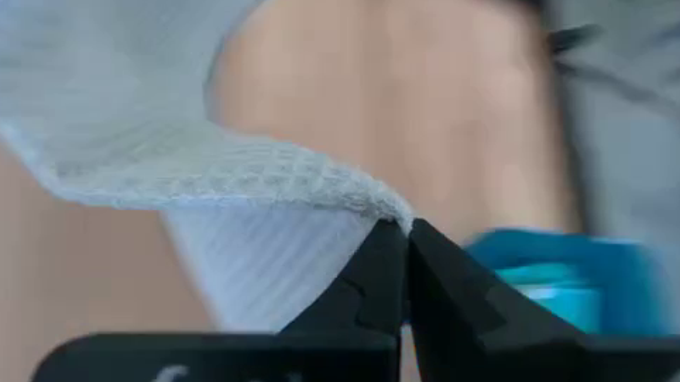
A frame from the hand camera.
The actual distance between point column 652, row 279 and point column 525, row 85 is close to 22.7 cm.
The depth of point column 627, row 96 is 240.6 cm.
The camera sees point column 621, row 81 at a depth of 243.0 cm.
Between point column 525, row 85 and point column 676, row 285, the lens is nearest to point column 525, row 85.
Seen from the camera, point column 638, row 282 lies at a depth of 37.9 cm.
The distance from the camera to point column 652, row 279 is 37.1 cm.
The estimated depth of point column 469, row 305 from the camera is 6.6 cm.
